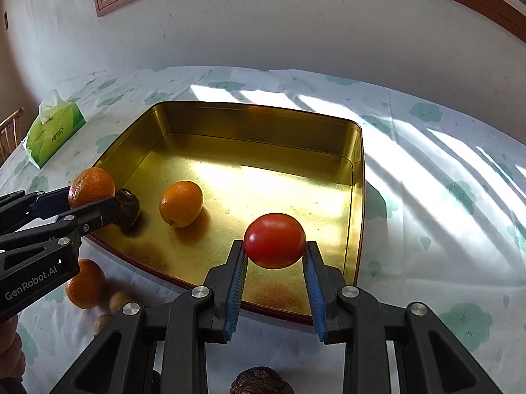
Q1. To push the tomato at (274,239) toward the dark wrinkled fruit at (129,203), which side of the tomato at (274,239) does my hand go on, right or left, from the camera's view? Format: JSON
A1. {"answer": "right"}

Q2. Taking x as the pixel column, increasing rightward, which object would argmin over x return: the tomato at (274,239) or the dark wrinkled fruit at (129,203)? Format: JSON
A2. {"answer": "the dark wrinkled fruit"}

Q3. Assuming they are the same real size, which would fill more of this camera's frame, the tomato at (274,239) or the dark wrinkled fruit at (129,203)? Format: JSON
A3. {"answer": "the tomato"}

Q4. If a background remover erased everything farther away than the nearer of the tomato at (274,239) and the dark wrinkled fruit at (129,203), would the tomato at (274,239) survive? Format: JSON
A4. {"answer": "yes"}

